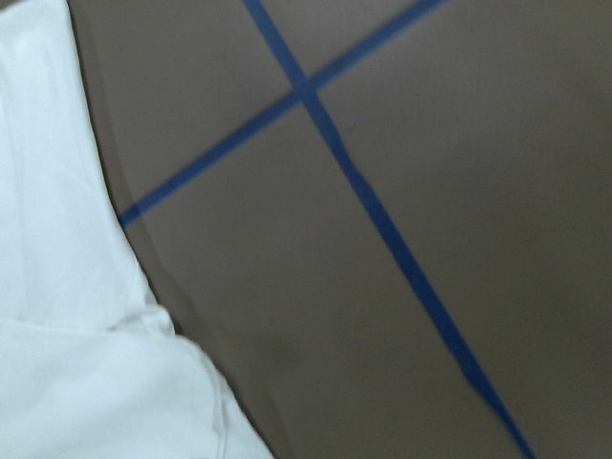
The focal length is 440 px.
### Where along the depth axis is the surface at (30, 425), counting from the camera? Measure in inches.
That's 12.4 inches.

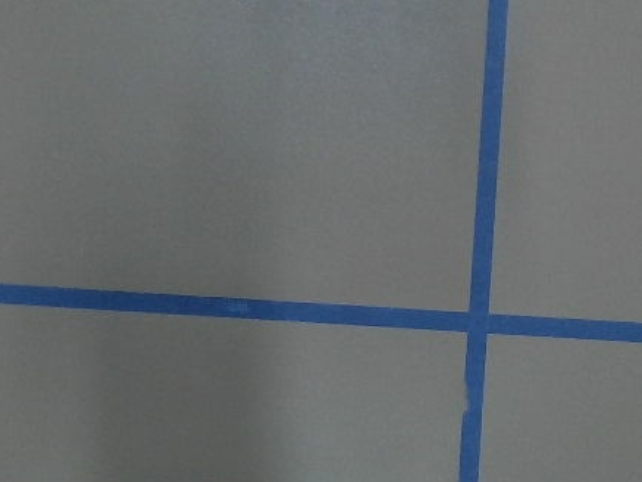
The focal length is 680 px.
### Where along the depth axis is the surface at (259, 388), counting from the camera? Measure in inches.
That's 13.3 inches.

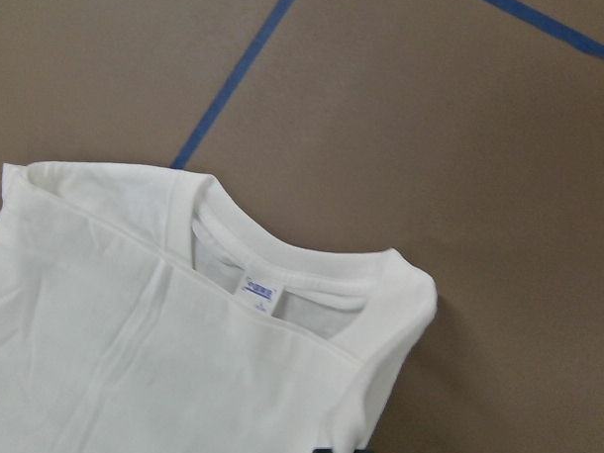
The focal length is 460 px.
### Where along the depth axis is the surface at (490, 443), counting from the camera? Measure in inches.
That's 10.8 inches.

